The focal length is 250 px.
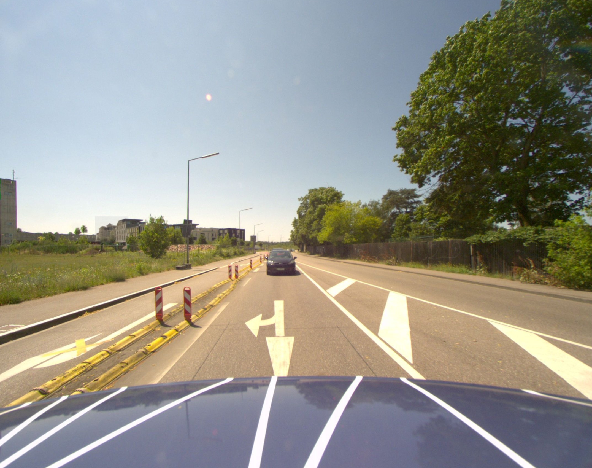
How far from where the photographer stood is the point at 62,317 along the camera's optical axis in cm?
543

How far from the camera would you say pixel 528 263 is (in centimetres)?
1238

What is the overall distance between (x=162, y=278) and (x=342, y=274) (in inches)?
418

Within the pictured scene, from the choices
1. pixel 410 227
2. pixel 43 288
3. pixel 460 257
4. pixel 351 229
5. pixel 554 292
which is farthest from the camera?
pixel 410 227

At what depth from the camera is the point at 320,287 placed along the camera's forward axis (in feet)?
34.6

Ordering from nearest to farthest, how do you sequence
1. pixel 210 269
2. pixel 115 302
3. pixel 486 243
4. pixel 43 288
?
pixel 115 302 → pixel 43 288 → pixel 486 243 → pixel 210 269

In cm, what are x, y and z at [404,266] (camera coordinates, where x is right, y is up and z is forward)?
(867, -267, 2116)

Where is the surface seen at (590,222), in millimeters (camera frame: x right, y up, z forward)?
(10632, 359, 10176)

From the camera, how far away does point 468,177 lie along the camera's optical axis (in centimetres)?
2968

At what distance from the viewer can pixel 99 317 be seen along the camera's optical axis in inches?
235

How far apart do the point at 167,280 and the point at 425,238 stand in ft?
217

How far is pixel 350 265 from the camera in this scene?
2698cm

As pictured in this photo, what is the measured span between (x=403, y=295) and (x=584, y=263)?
6.27m

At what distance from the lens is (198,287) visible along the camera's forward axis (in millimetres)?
10713

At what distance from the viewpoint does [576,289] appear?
387 inches

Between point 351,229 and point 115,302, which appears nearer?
point 115,302

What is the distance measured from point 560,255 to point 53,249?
75.9 metres

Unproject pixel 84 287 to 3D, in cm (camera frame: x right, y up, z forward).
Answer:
(-756, -189, 820)

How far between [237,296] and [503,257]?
1359 centimetres

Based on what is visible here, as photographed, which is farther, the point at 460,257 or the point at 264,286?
the point at 460,257

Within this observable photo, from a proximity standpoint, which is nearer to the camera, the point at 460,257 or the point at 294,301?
the point at 294,301

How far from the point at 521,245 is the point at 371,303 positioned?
9.77 m

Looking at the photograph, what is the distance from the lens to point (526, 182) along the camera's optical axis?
21403 mm
